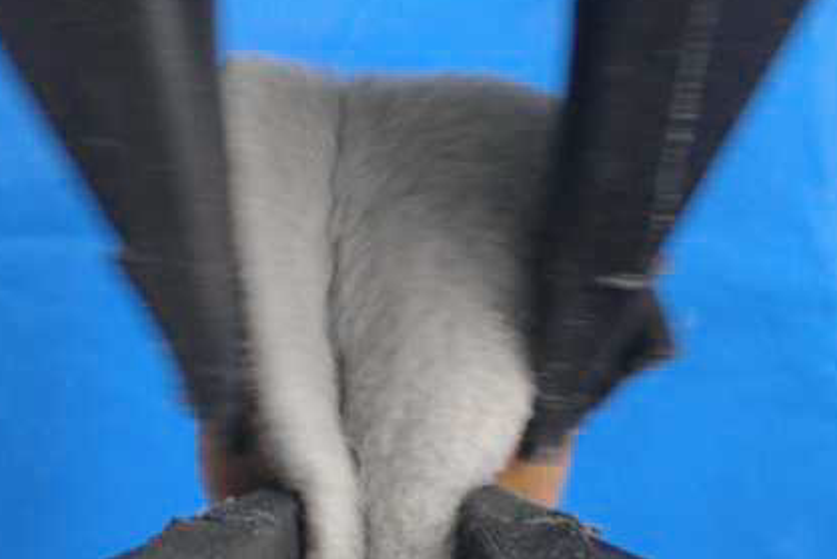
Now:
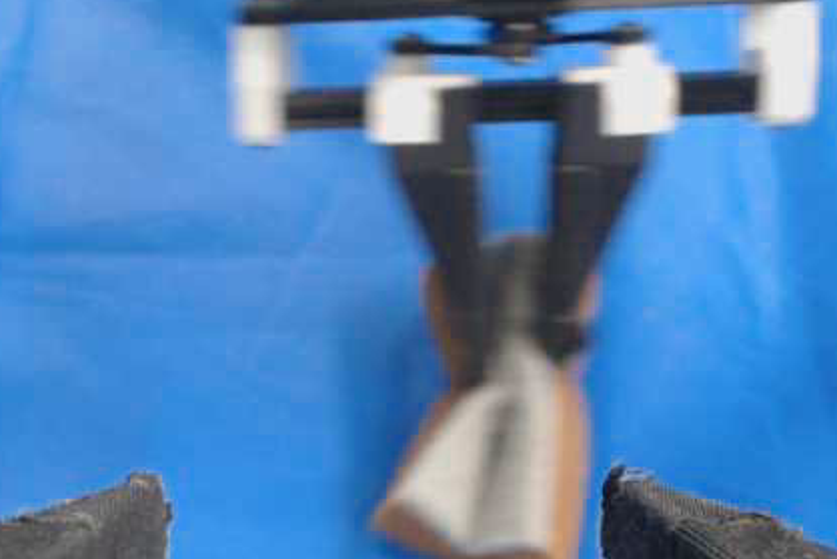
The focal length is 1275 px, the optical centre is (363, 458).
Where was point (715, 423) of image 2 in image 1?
[796, 470]
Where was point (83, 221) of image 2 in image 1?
out of view
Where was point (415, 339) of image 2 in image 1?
hidden
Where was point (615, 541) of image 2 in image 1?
on the gripper
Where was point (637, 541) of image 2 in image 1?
on the gripper
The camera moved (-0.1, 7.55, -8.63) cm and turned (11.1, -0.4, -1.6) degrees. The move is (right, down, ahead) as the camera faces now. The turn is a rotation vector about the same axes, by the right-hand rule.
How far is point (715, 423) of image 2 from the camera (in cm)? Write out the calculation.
Match in image 1: (796, 470)
Lens distortion: small
Corrected for the turn = (796, 470) rotated by (-11.1, 0.4, 1.6) degrees = (812, 734)
Shift in y = 734 - 423 = 311 px
Pixels from centre = 734 - 458 = 276 px
Depth = (focal length · move down - pixels from centre · move ahead) / shift = (1275 · 7.55 - 276 · (-8.63)) / 311 = (9626.25 - (-2381.88)) / 311 = 12008.13 / 311 = 38.6 cm
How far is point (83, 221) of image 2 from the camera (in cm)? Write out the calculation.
Match in image 1: out of view, so can't triangulate
Estimated depth ≈ 43.9 cm
